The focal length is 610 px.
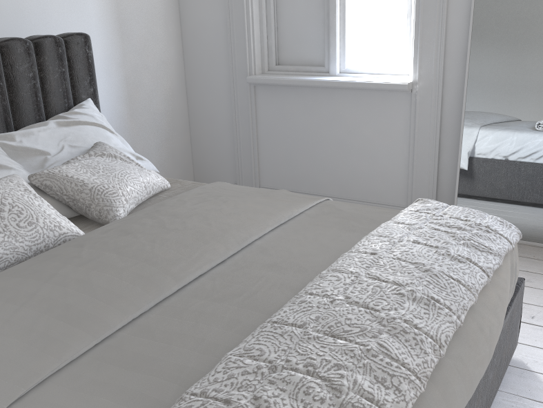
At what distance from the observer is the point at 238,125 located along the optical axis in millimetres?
4184

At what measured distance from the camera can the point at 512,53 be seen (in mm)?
3102

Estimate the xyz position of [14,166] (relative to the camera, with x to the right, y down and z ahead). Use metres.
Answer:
(-0.97, -0.14, 2.33)

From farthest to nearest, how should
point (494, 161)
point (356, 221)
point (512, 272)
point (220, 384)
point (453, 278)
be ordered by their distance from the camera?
point (494, 161), point (356, 221), point (512, 272), point (453, 278), point (220, 384)

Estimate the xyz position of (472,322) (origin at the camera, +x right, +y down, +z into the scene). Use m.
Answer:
(0.51, 0.30, 1.53)

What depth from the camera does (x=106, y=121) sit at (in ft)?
9.40

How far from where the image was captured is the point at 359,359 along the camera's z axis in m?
1.23

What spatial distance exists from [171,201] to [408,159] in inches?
71.9

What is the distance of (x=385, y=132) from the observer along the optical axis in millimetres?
3653

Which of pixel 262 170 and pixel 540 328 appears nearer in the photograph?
pixel 540 328

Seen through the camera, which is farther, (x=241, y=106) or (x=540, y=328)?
(x=241, y=106)

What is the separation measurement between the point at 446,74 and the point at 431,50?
0.52 ft

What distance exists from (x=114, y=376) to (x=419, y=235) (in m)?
0.99

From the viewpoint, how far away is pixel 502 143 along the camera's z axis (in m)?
3.22

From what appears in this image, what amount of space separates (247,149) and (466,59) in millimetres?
1566

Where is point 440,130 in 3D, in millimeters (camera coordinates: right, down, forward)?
(960, -415, 3469)

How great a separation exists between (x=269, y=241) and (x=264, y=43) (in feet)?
7.62

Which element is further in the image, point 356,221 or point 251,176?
point 251,176

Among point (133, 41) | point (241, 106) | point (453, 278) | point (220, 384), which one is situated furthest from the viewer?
point (241, 106)

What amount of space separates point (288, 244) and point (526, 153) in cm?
182

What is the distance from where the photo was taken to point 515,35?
3076 millimetres

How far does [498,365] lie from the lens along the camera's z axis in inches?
76.1

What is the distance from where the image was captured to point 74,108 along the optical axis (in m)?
2.87
